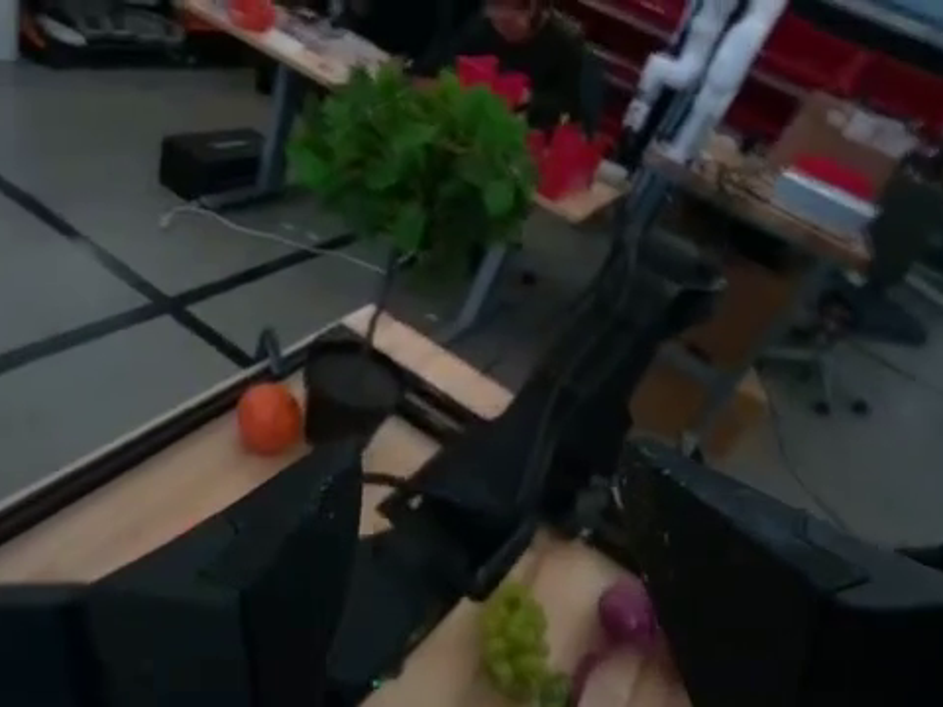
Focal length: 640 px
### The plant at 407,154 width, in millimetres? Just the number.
205

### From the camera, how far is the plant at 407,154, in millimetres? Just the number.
513

